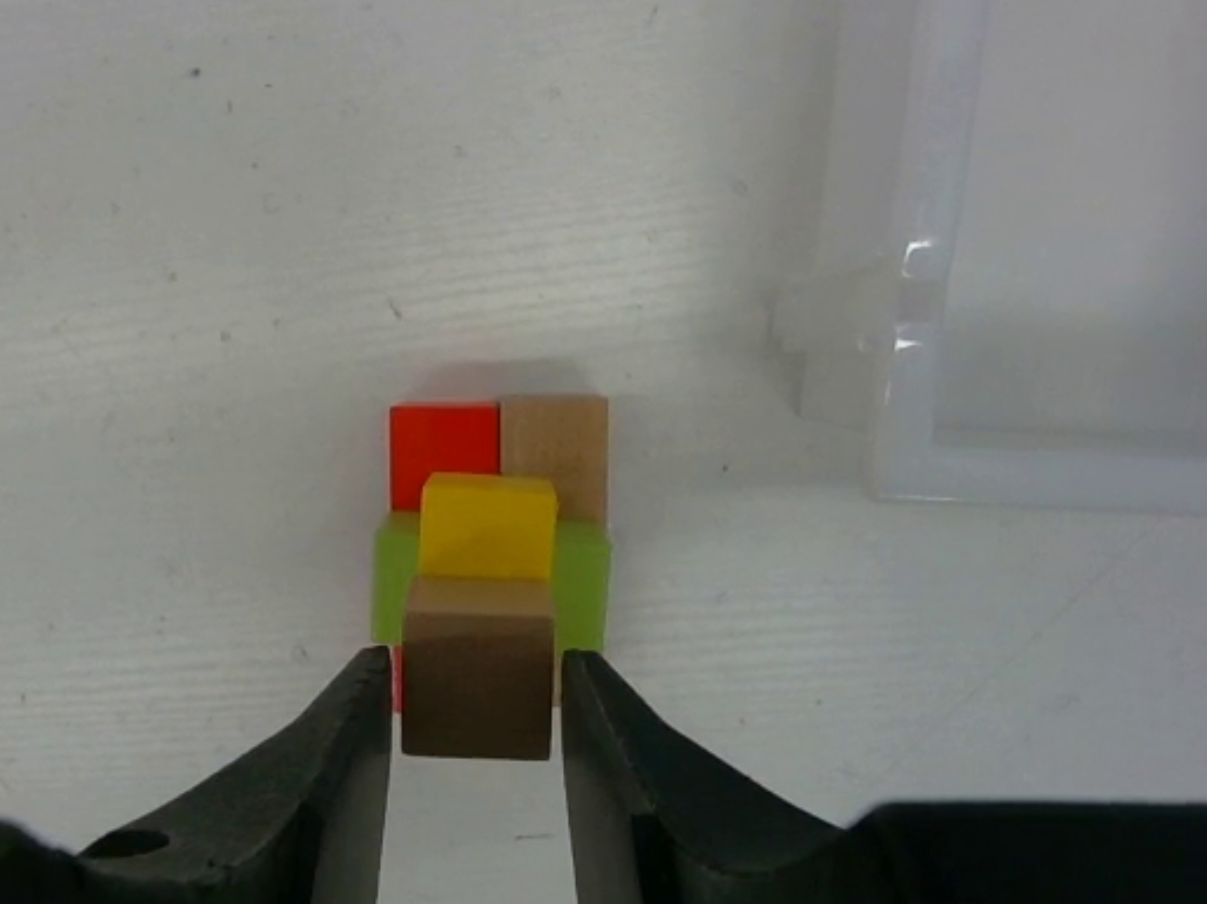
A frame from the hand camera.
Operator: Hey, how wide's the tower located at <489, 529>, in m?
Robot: 0.049m
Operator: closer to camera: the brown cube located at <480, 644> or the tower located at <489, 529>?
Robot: The brown cube
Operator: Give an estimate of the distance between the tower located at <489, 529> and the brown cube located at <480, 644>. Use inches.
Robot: 1.2in
